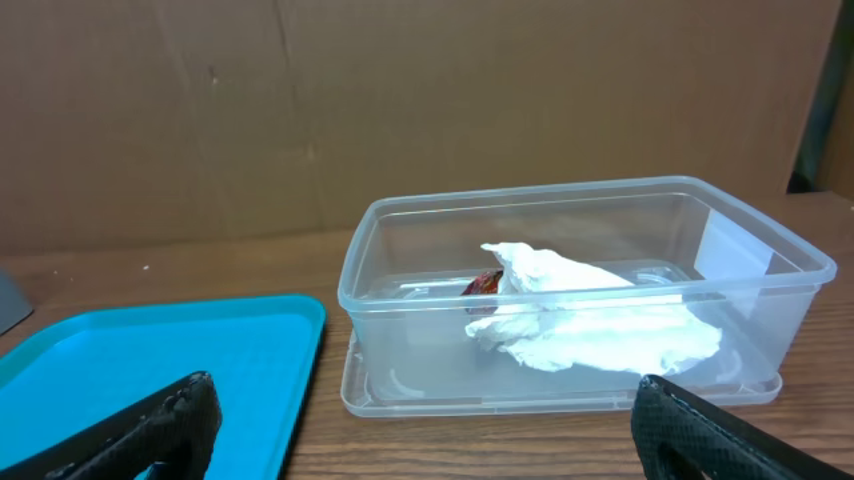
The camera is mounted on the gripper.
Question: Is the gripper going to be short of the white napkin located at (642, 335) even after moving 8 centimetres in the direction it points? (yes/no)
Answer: yes

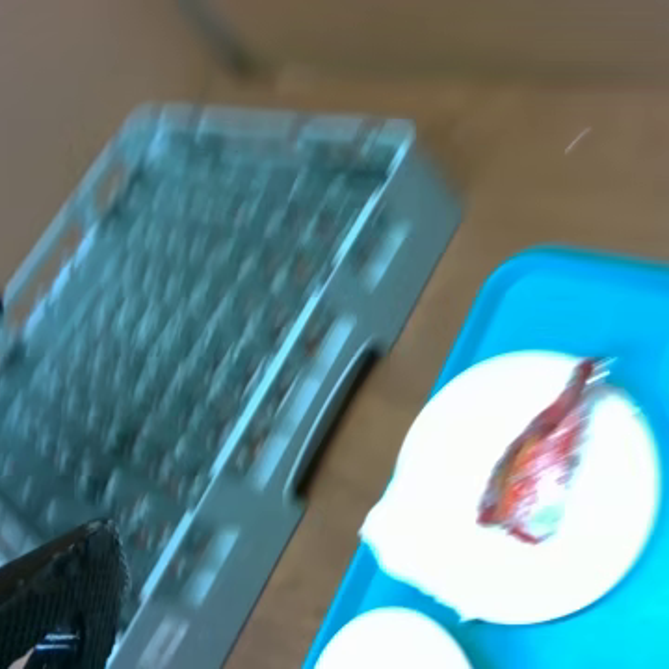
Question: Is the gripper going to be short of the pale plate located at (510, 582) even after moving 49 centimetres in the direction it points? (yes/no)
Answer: no

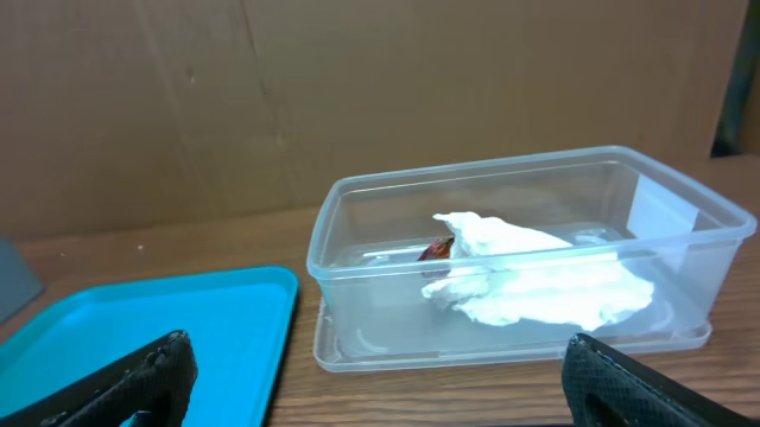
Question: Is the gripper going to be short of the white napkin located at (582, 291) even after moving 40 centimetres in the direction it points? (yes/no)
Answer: no

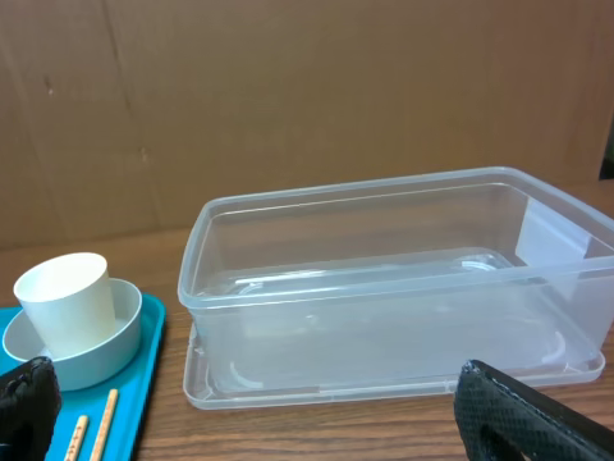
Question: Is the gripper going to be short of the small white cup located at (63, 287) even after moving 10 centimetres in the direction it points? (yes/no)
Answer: yes

